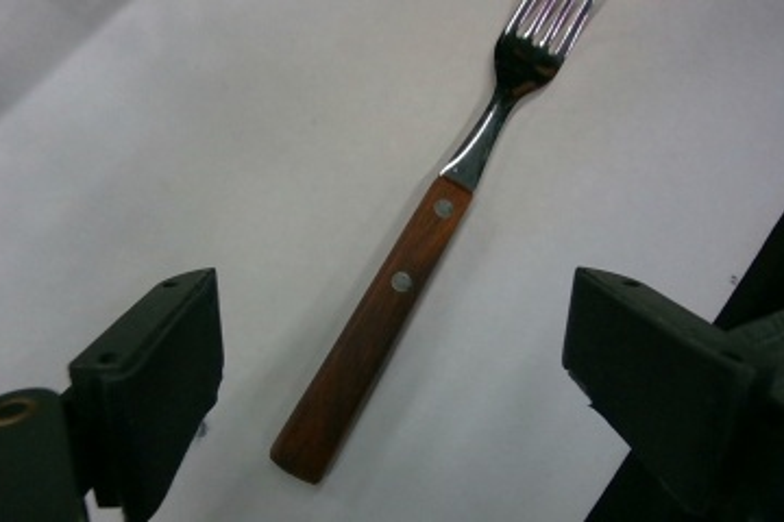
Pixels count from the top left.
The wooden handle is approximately 15 mm in width.
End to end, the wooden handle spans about 98 mm.
